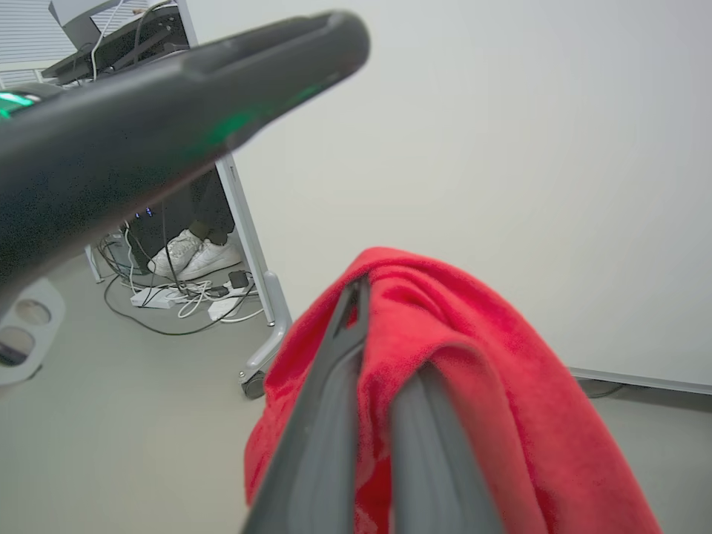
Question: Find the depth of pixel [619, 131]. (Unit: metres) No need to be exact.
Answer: 0.47

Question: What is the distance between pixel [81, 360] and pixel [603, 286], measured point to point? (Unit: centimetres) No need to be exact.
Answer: 149

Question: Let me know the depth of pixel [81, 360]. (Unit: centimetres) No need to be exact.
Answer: 122

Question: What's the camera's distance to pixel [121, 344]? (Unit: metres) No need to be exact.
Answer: 1.27

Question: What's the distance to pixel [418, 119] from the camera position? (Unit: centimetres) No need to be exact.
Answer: 60

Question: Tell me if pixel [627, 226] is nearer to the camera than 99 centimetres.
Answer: Yes.

